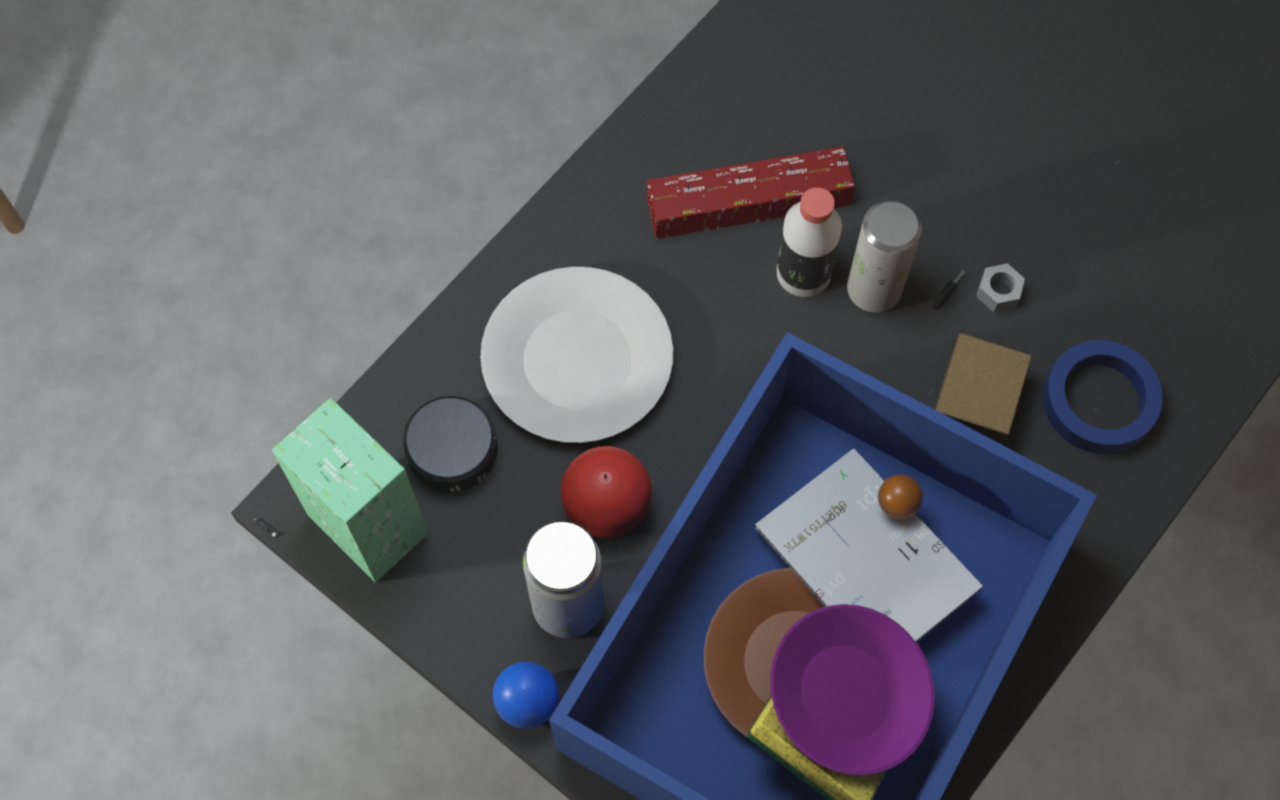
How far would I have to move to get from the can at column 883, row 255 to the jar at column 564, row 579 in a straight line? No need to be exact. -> Roughly 0.4 metres
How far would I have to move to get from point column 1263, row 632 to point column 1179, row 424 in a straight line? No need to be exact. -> Roughly 0.9 metres
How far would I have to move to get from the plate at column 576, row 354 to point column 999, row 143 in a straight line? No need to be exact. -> Roughly 0.5 metres
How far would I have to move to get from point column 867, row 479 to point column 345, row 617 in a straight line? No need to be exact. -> Roughly 1.1 metres
